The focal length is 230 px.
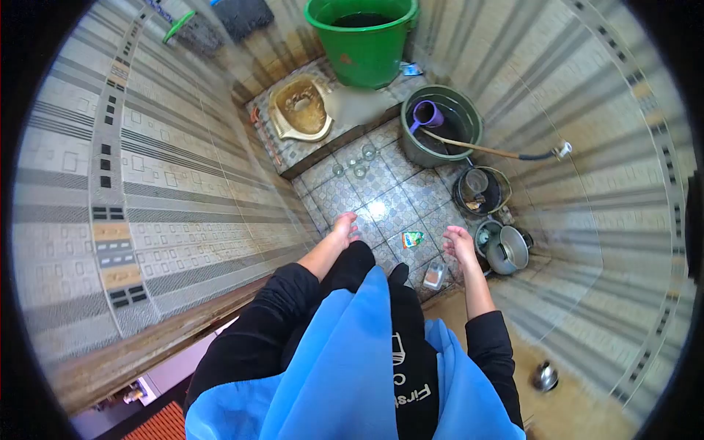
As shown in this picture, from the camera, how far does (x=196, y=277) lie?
0.332 meters

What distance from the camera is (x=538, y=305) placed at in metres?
0.692

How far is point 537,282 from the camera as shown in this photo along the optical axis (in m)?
0.833

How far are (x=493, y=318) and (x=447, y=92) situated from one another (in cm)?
113.0

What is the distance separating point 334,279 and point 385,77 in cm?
110.6

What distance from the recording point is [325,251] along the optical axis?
475 millimetres

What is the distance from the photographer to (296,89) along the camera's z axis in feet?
4.044

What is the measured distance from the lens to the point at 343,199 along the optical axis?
139.8 centimetres

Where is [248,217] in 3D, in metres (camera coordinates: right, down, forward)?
(-0.352, -0.030, 0.663)

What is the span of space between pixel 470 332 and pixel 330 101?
1.330 m

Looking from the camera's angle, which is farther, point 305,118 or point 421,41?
point 305,118

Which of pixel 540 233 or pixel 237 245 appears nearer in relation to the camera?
pixel 237 245

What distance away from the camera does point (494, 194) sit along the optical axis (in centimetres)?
115.2

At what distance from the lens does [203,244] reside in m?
0.405

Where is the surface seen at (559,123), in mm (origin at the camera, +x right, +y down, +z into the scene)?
(715, -368, 489)

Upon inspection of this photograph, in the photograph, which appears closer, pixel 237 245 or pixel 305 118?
pixel 237 245

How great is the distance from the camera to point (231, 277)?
43.5 centimetres

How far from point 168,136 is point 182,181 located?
0.151 metres

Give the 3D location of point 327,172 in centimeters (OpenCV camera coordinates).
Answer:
(-19.3, -34.8, 139.8)

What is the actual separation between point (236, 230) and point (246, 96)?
1.156m

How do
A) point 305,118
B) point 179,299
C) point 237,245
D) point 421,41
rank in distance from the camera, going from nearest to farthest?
point 179,299, point 237,245, point 421,41, point 305,118

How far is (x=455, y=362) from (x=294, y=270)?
32.1cm

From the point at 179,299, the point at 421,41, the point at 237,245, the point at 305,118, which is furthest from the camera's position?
the point at 305,118
